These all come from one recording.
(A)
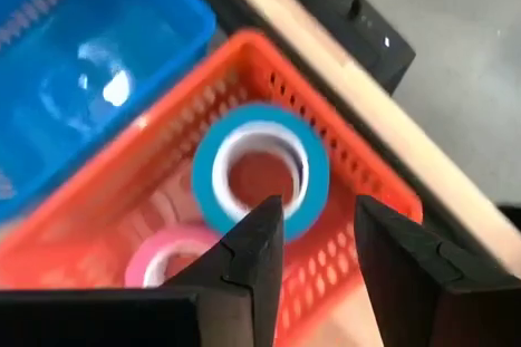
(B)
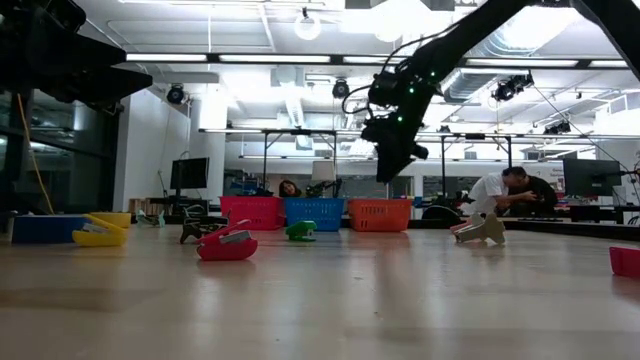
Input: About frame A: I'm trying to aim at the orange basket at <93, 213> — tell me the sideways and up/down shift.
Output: 10.9 centimetres left, 3.9 centimetres down
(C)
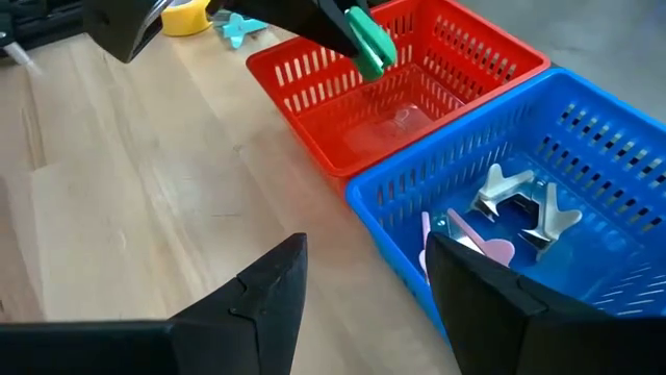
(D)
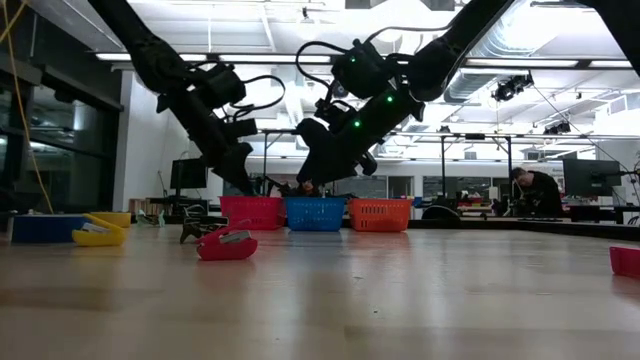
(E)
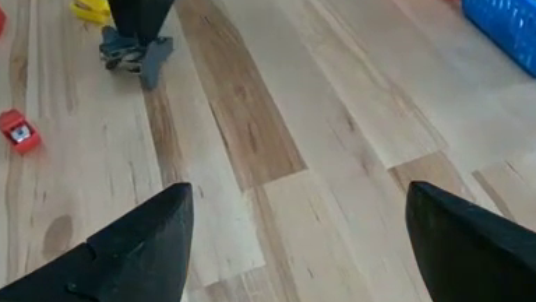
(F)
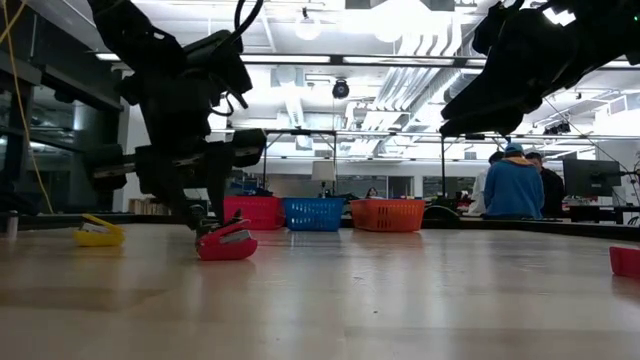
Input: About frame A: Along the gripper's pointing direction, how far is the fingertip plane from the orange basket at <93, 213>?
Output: 6.1 centimetres
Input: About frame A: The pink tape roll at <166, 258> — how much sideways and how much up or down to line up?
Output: 7.2 centimetres left, 6.0 centimetres down
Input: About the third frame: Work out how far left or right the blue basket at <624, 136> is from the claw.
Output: 13.9 centimetres right
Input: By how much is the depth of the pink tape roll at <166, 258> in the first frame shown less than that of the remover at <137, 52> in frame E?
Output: 15.9 centimetres
